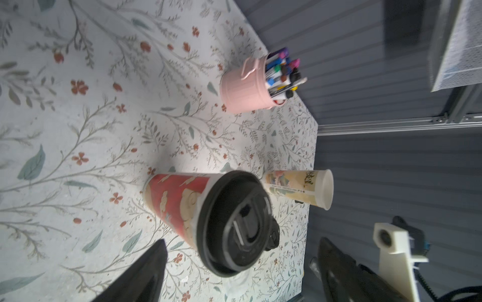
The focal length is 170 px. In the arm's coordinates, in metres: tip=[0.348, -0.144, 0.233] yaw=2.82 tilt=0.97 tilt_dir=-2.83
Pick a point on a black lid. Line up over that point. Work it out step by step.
Black lid: pixel (233, 234)
Going straight down, the gripper lands at: (121, 195)
Offset right in the picture: about 0.027 m
Offset up in the picture: about -0.010 m
Picture right, in the arm's axes = (cos(yaw), sin(yaw)) = (cos(2.82), sin(2.82)) = (-0.949, 0.316)
Picture up, in the arm's axes = (-sin(yaw), cos(yaw)) = (-0.316, -0.949)
Move = offset right * picture right + offset up * picture up = 0.027 * (-0.949, 0.316) + (-0.010) * (-0.316, -0.949) = (-0.022, 0.018) m
Target = tip + move = (0.348, -0.144) + (-0.022, 0.018) = (0.326, -0.126) m
Length of the move = sqrt((-0.022)^2 + 0.018^2) = 0.028 m
Already lined up (within 0.02 m)? 0.028 >= 0.02, so no
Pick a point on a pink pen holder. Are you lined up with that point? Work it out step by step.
Pink pen holder: pixel (245, 95)
Going straight down, the gripper lands at: (121, 195)
Offset right in the picture: about 0.182 m
Offset up in the picture: about 0.163 m
Picture right, in the arm's axes = (cos(yaw), sin(yaw)) = (cos(2.82), sin(2.82)) = (-0.949, 0.316)
Picture up, in the arm's axes = (-sin(yaw), cos(yaw)) = (-0.316, -0.949)
Move = offset right * picture right + offset up * picture up = 0.182 * (-0.949, 0.316) + 0.163 * (-0.316, -0.949) = (-0.224, -0.097) m
Target = tip + move = (0.348, -0.144) + (-0.224, -0.097) = (0.124, -0.241) m
Length of the move = sqrt((-0.224)^2 + (-0.097)^2) = 0.244 m
Lined up (within 0.02 m)? 0.244 >= 0.02, so no
